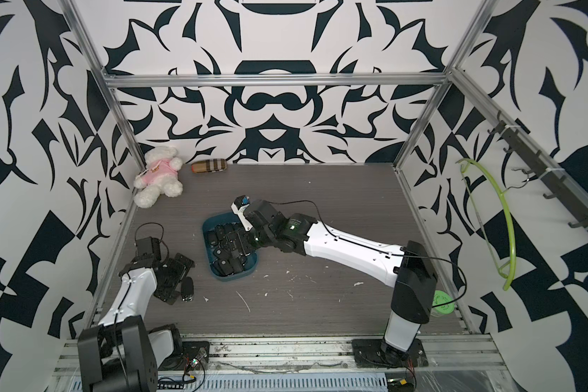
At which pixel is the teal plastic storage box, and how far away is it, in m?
(211, 220), 0.967 m
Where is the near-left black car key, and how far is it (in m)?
(187, 289), 0.864 m
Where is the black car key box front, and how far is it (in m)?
(221, 267), 0.891 m
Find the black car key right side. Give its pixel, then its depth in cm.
(246, 248), 69.3 cm
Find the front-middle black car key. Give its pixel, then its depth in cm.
(213, 238), 96.2 cm
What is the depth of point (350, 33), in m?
0.844
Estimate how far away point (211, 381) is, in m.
0.720
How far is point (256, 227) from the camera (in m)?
0.622
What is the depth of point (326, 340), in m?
0.790
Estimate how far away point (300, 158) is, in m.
1.240
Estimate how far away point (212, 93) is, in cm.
99.5
